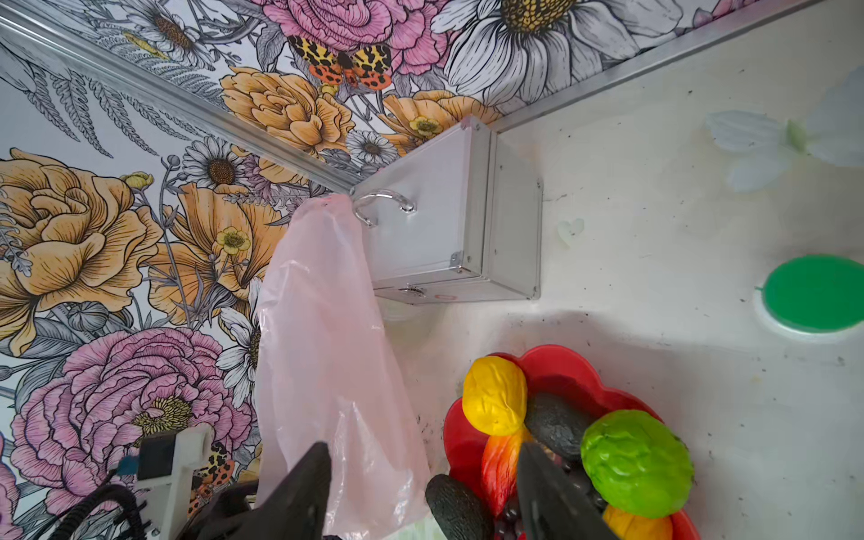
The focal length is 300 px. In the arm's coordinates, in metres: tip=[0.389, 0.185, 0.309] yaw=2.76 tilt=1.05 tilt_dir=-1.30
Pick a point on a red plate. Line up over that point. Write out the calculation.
Red plate: pixel (559, 374)
Where the gripper would land: (627, 414)
Gap right in the picture ~ -0.074 m
Gap up in the picture ~ 0.031 m
Picture right, in the arm's axes = (cos(yaw), sin(yaw)) = (cos(2.76), sin(2.76)) = (-0.928, 0.372)
Picture up, in the arm's axes = (-sin(yaw), cos(yaw)) = (-0.372, -0.928)
Move = gap right * picture right + gap up * picture up = -0.074 * (-0.928, 0.372) + 0.031 * (-0.372, -0.928) = (0.057, -0.056) m
Target = tip + move = (0.389, 0.185) + (0.057, -0.056) = (0.446, 0.129) m
Distance to move = sqrt(0.057**2 + (-0.056)**2) = 0.080 m
Lined up before moving (within 0.02 m)? 0.080 >= 0.02, so no
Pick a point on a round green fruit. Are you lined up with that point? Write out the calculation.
Round green fruit: pixel (637, 464)
Where the gripper would land: (627, 414)
Gap right in the picture ~ 0.006 m
Gap up in the picture ~ -0.029 m
Picture right, in the arm's axes = (cos(yaw), sin(yaw)) = (cos(2.76), sin(2.76)) = (-0.928, 0.372)
Picture up, in the arm's axes = (-sin(yaw), cos(yaw)) = (-0.372, -0.928)
Move = gap right * picture right + gap up * picture up = 0.006 * (-0.928, 0.372) + (-0.029) * (-0.372, -0.928) = (0.005, 0.029) m
Target = tip + move = (0.389, 0.185) + (0.005, 0.029) = (0.394, 0.214) m
Distance to move = sqrt(0.005**2 + 0.029**2) = 0.029 m
Lined up (within 0.02 m)? 0.029 >= 0.02, so no
